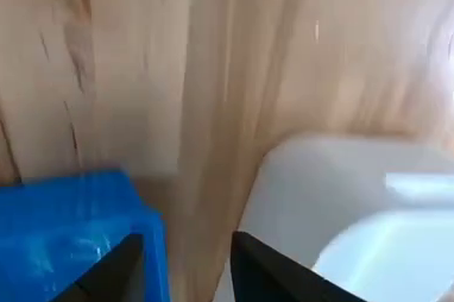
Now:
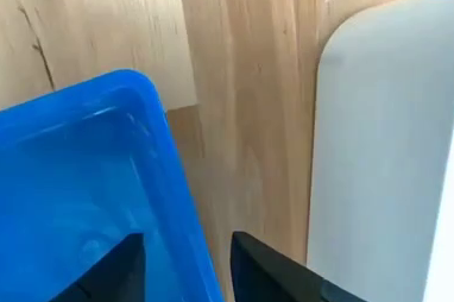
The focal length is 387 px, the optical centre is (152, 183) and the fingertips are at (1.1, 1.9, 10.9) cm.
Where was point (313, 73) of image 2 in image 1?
[256, 167]
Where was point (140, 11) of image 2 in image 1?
[151, 112]
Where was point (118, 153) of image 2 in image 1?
[116, 212]
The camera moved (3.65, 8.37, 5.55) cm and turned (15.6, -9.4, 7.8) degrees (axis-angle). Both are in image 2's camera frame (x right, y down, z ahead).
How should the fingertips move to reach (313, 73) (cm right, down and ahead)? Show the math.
In image 1: (256, 167)
Lens distortion: small
Corrected for the turn = (256, 167) rotated by (-15.6, 9.4, -7.8) degrees = (335, 256)
Shift in y = 256 - 73 = 183 px
Pixels from centre = 256 - 183 = 73 px
Depth = (focal length * move down - pixels from centre * move ahead) / shift = (387 * 8.37 - 73 * 5.55) / 183 = (3239.19 - 405.15) / 183 = 2834.04 / 183 = 15.5 cm
Right of the camera = (x - centre x) * depth / focal length = (313 - 152) * 15.5 / 387 = 6.4 cm
Down from the camera = (y - centre y) * depth / focal length = (73 - 183) * 15.5 / 387 = -4.4 cm
From the fingertips = (right, down, depth) - fingertips = (6.4, -4.4, 15.5) - (1.1, 1.9, 10.9) = (5.3, -6.3, 4.6) cm
Is that point where the fingertips would close? no
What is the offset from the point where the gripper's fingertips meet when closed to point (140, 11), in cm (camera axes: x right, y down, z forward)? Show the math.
In image 1: (151, 112)
Lens distortion: small
Corrected for the turn = (151, 112) rotated by (-15.6, 9.4, -7.8) degrees = (212, 214)
Shift in y = 214 - 11 = 203 px
Pixels from centre = 214 - 183 = 31 px
Depth = (focal length * move down - pixels from centre * move ahead) / shift = (387 * 8.37 - 31 * 5.55) / 203 = (3239.19 - 172.05) / 203 = 3067.14 / 203 = 15.1 cm
Right of the camera = (x - centre x) * depth / focal length = (140 - 152) * 15.1 / 387 = -0.5 cm
Down from the camera = (y - centre y) * depth / focal length = (11 - 183) * 15.1 / 387 = -6.7 cm
From the fingertips = (right, down, depth) - fingertips = (-0.5, -6.7, 15.1) - (1.1, 1.9, 10.9) = (-1.6, -8.6, 4.2) cm
Is that point where the fingertips would close? no
